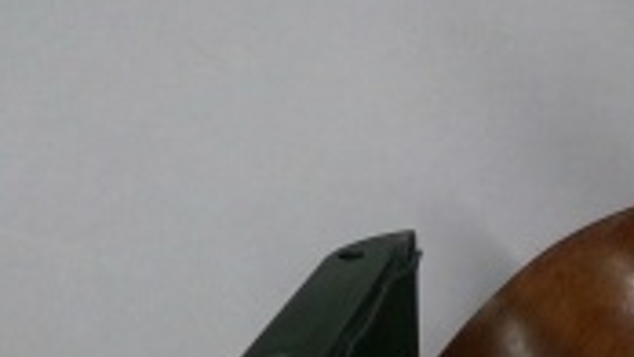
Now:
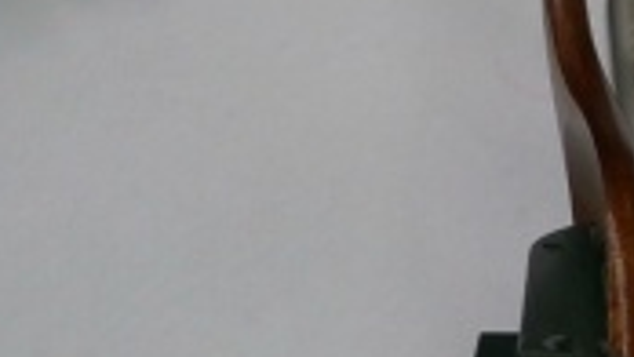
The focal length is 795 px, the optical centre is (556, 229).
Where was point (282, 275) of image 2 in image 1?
[243, 5]
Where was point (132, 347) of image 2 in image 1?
[52, 80]
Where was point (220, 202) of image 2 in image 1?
out of view
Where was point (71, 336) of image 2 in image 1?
out of view
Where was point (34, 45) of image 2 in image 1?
out of view
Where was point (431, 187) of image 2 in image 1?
out of view
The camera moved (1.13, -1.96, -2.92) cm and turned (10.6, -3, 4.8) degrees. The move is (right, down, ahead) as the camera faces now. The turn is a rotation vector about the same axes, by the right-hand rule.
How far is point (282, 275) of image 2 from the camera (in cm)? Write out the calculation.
Same point in image 1: (243, 5)
Lens distortion: small
Corrected for the turn = (243, 5) rotated by (-10.6, 3, -4.8) degrees = (288, 184)
Shift in y = 184 − 275 = -91 px
Pixels from centre = 184 − 229 = -45 px
Depth = (focal length × move down − pixels from centre × move ahead) / shift = (795 × (-1.96) − (-45) × (-2.92)) / (-91) = (-1558.2 − 131.4) / (-91) = -1689.6 / (-91) = 18.6 cm
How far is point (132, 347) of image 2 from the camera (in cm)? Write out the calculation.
Same point in image 1: (52, 80)
Lens distortion: small
Corrected for the turn = (52, 80) rotated by (-10.6, 3, -4.8) degrees = (110, 270)
Shift in y = 270 − 347 = -77 px
Pixels from centre = 270 − 229 = 41 px
Depth = (focal length × move down − pixels from centre × move ahead) / shift = (795 × (-1.96) − 41 × (-2.92)) / (-77) = (-1558.2 − (-119.72)) / (-77) = -1438.48 / (-77) = 18.7 cm
